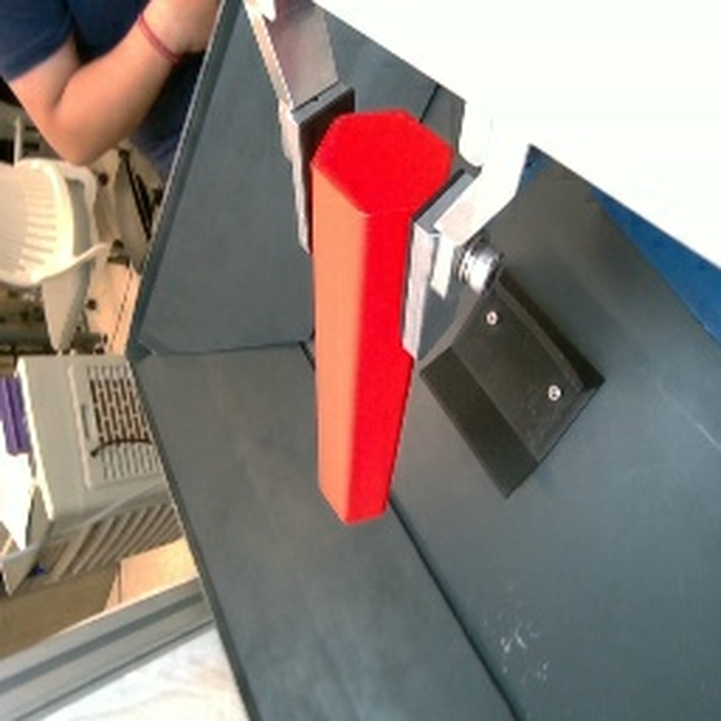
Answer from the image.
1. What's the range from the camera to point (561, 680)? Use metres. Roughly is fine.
0.39 m
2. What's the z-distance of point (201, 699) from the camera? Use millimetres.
499 mm
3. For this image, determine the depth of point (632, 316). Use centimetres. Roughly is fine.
35 cm
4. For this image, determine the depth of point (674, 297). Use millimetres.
332 mm
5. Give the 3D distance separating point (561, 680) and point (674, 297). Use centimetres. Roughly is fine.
26 cm
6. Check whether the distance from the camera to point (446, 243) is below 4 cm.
No
